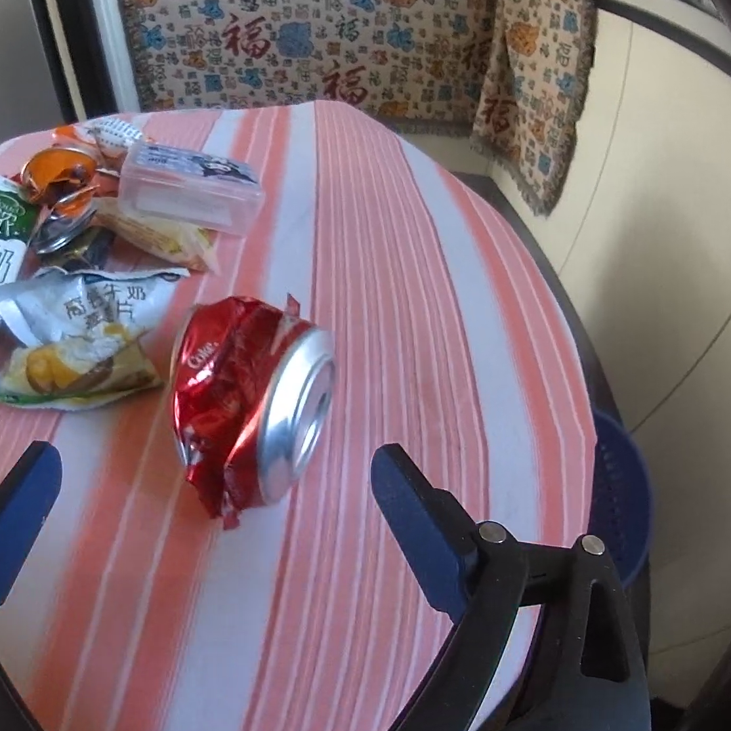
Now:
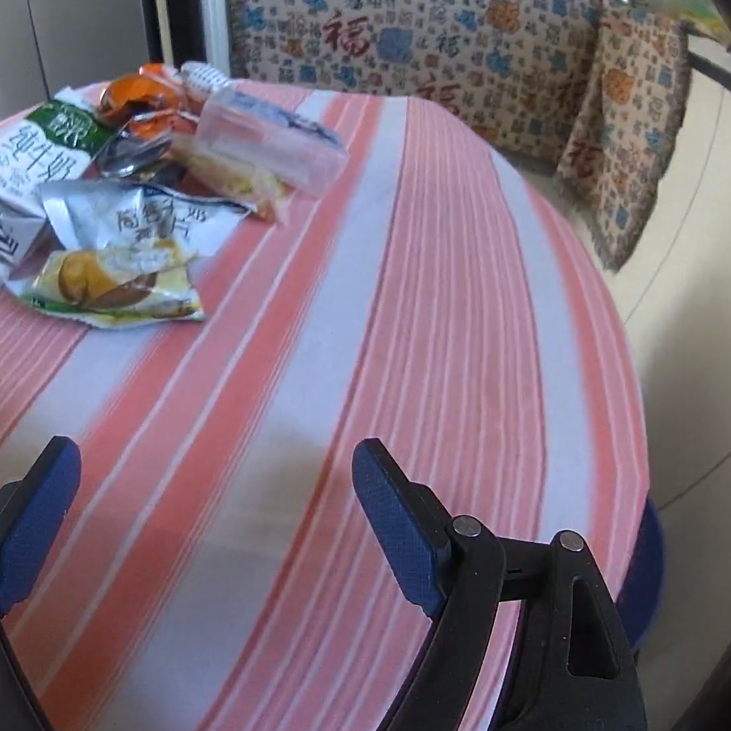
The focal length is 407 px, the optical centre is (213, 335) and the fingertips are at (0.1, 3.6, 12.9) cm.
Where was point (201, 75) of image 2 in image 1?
[112, 131]
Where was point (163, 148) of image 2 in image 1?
[90, 218]
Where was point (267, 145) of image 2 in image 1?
[186, 195]
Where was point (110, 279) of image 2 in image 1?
[73, 371]
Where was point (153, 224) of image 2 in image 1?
[99, 309]
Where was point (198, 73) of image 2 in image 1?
[109, 130]
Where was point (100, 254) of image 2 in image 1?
[58, 348]
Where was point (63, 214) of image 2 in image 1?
[16, 314]
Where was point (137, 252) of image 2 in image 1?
[92, 342]
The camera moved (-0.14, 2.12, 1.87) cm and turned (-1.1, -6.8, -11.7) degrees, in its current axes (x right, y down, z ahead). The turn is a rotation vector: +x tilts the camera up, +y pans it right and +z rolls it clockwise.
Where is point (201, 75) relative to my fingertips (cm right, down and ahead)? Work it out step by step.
Same point in image 1: (112, 131)
Lens distortion: too large to triangulate
Depth ≈ 25.0 cm
Right of the camera ≈ -0.9 cm
Down from the camera ≈ -18.8 cm
From the fingertips = (right, down, depth) − fingertips = (-0.9, -18.8, 25.0) − (0.1, 3.6, 12.9) = (-1.0, -22.4, 12.1) cm
Between the fingers? no
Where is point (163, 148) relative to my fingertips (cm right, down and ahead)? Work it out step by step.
Same point in image 1: (90, 218)
Lens distortion: too large to triangulate
Depth ≈ 20.5 cm
Right of the camera ≈ -2.8 cm
Down from the camera ≈ -10.3 cm
From the fingertips = (right, down, depth) − fingertips = (-2.8, -10.3, 20.5) − (0.1, 3.6, 12.9) = (-2.9, -13.9, 7.6) cm
Between the fingers? no
